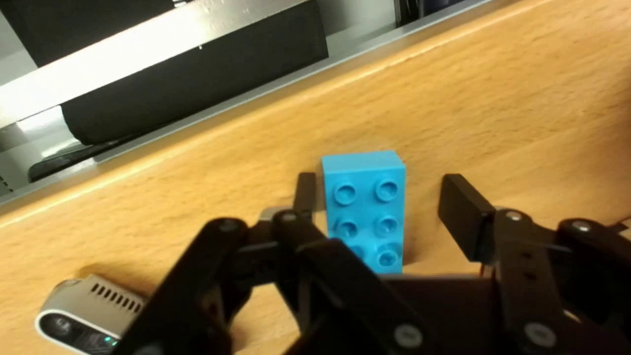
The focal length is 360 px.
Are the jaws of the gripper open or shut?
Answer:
Open
How far does the Lego at (365,212) lie from the point of view of this shot?
Answer:
15.4 cm
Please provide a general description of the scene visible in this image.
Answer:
A toy building brick rests on a light wooden surface, near the dark jaws of a gripper. A small silver device with a dark, glossy front is visible at the lower left. Metallic and black structures lie along the upper left edge of the wood.
Let me know the depth of pixel (445,195).
Answer:
17.4 cm
In terms of distance to the camera, which is greater: pixel (451,243) or pixel (251,23)?
Answer:
pixel (251,23)
Quick one: depth of pixel (335,106)?
Answer:
16.0 cm
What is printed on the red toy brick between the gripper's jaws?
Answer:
The toy brick near the gripper's jaws is blue rather than red, and no printing is visible on it.
